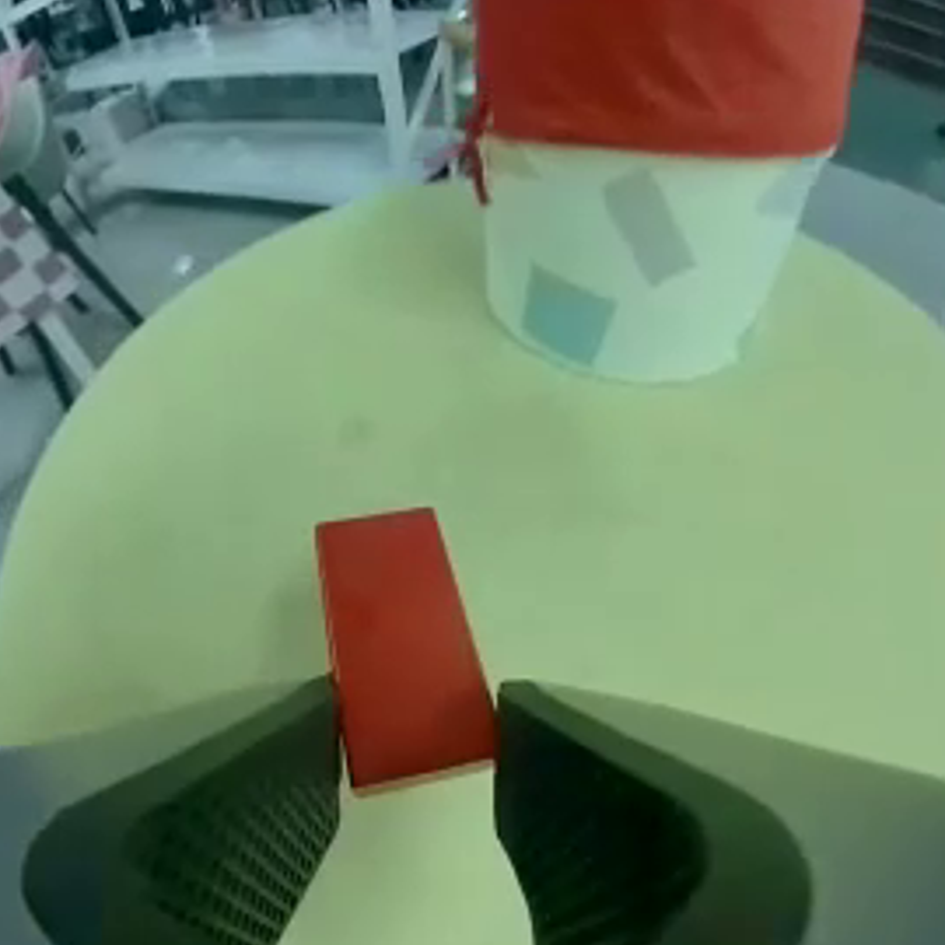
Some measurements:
Question: between the bucket and the red block which is further from camera
Answer: bucket

Question: the red block, width
In millimetres, please. No need to be exact. Number only.
Answer: 35

